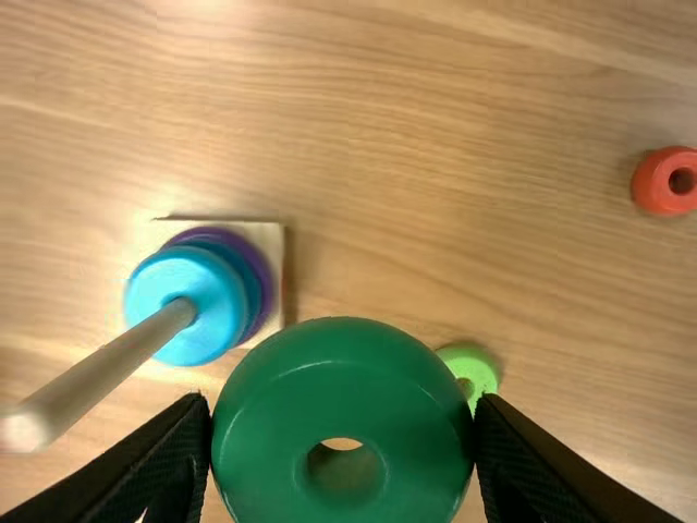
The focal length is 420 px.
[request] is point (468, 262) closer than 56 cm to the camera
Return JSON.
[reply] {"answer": true}
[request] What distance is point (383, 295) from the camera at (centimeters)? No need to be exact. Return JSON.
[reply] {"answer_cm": 29}
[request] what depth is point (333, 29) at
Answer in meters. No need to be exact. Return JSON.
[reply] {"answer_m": 0.26}
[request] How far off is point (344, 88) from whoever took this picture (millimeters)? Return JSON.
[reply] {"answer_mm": 267}
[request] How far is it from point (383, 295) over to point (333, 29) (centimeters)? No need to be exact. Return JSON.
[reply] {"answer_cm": 17}
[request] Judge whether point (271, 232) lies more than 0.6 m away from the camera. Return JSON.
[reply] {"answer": false}
